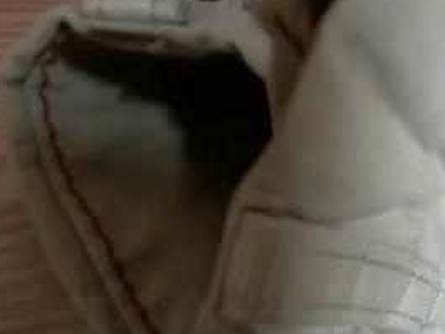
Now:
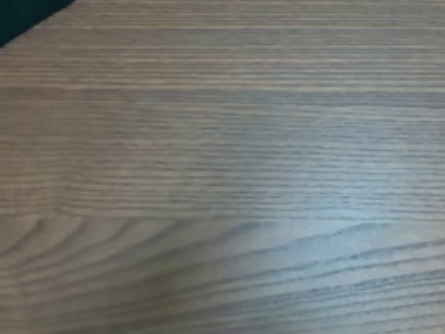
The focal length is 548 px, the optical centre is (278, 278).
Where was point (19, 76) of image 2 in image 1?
out of view
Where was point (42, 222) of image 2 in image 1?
[2, 157]
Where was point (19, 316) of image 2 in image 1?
out of view
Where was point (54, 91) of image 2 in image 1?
out of view
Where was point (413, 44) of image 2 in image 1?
out of view
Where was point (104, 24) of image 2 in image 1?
out of view
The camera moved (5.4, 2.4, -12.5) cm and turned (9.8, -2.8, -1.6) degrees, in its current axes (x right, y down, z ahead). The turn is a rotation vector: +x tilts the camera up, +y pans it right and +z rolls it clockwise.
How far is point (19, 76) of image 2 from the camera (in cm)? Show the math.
Match in image 1: out of view, so can't triangulate
Depth ~ 37.3 cm
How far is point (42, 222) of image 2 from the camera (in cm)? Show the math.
Match in image 1: (2, 157)
Lens distortion: small
Without the rotation = (2, 157) rotated by (-9.8, 2.8, 1.6) degrees = (43, 247)
Shift in y = 247 - 222 = 25 px
Pixels from centre = 247 - 278 = -31 px
Depth = (focal length * move down - pixels from centre * move ahead) / shift = (548 * 2.4 - (-31) * (-12.5)) / 25 = (1315.2 - 387.5) / 25 = 927.7 / 25 = 37.1 cm
